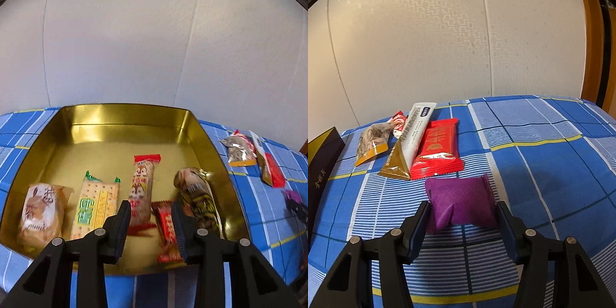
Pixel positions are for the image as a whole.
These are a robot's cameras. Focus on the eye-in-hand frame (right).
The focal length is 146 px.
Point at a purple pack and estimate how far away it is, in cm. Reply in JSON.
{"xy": [463, 201], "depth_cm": 10.7}
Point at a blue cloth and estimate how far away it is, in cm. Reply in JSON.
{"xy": [558, 166], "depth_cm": 14.8}
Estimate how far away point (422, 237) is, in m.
0.09
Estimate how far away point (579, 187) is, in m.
0.12
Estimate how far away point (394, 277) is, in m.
0.04
